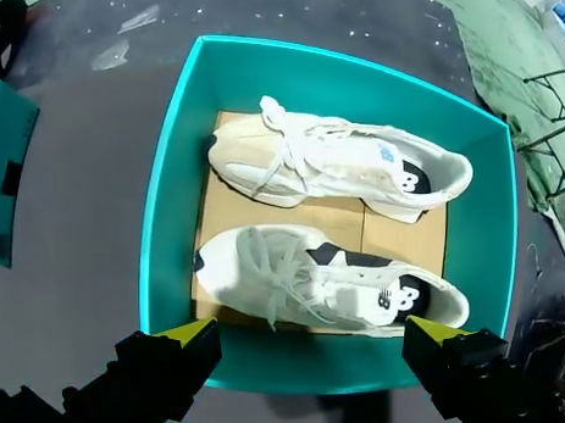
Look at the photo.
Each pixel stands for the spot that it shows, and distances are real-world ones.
Between the spot at pixel (98, 217) and the spot at pixel (320, 261), the distance is 31 cm.
The front-to-back separation from the white shoes at (331, 279) back to the spot at pixel (336, 42) is 103 cm.
From the viewpoint of this photo, the spot at pixel (320, 261) is 24 cm away.
Measured in 3D, the distance from the spot at pixel (391, 29) to the spot at pixel (336, 42) is 48 cm.
The spot at pixel (98, 217) has a depth from the camera of 30 cm.
Comparing the spot at pixel (400, 211) with the spot at pixel (514, 107), the object at greater depth is the spot at pixel (514, 107).
The white shoes at (331, 279) lie at a distance from the spot at pixel (400, 211) of about 15 cm.
The spot at pixel (391, 29) is at a depth of 132 cm.
